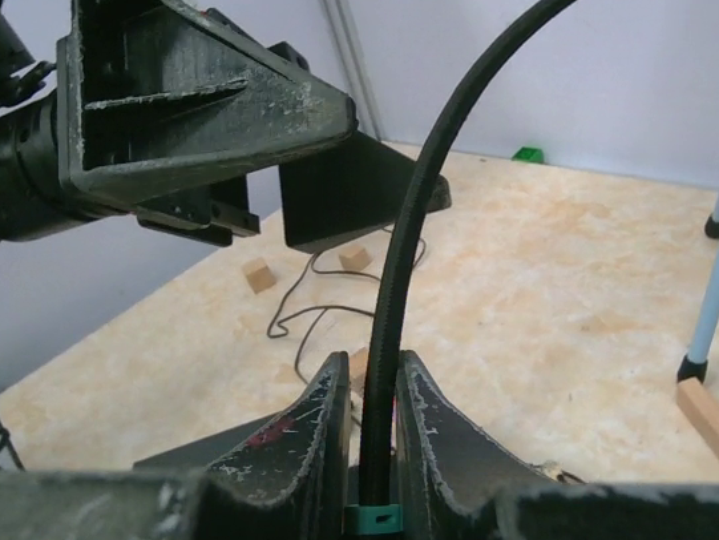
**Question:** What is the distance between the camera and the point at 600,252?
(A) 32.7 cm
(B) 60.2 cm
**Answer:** B

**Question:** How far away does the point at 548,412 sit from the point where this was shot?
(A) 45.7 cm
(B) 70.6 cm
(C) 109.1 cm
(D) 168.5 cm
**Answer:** A

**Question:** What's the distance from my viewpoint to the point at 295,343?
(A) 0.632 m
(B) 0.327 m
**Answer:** A

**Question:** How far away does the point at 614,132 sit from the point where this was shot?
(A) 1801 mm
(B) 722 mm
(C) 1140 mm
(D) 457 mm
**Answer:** B

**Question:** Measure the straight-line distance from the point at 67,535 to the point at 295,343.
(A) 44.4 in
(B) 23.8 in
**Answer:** B

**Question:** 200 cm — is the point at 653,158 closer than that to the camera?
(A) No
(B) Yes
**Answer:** B

